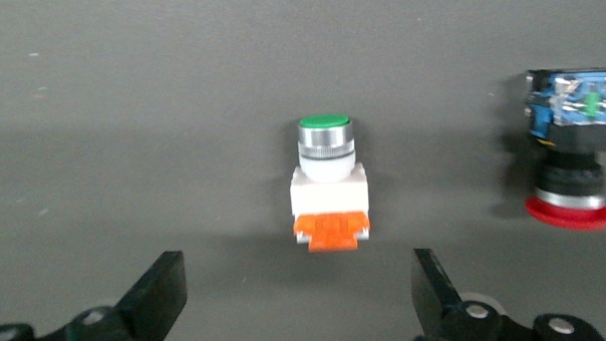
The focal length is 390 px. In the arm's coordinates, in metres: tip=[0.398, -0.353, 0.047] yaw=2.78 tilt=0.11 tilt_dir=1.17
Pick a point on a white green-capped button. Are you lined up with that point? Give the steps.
White green-capped button: pixel (328, 183)
Spot straight below the gripper: (302, 247)
Gap right in the image ~ 0.013 m
Gap up in the image ~ 0.032 m
Image right, in the arm's axes = (cos(yaw), sin(yaw)) = (cos(2.78), sin(2.78)) = (-0.935, 0.354)
Image up, in the arm's axes = (-sin(yaw), cos(yaw)) = (-0.354, -0.935)
Move = gap right * image right + gap up * image up = 0.013 * (-0.935, 0.354) + 0.032 * (-0.354, -0.935) = (-0.023, -0.025) m
Goal = tip + move = (0.398, -0.353) + (-0.023, -0.025) = (0.375, -0.378) m
Distance to move = sqrt((-0.023)**2 + (-0.025)**2) = 0.034 m
Lined up (within 0.02 m)? 0.034 >= 0.02, so no
